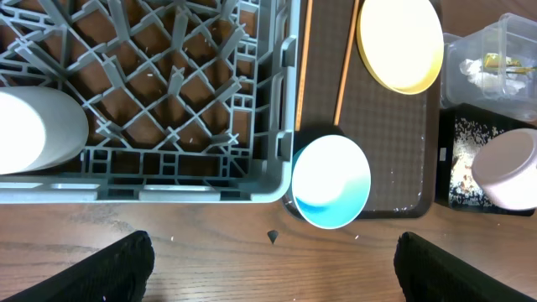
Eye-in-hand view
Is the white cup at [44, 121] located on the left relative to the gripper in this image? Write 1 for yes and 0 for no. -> 1
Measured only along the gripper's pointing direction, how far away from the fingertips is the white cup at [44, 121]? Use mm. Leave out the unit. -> 111
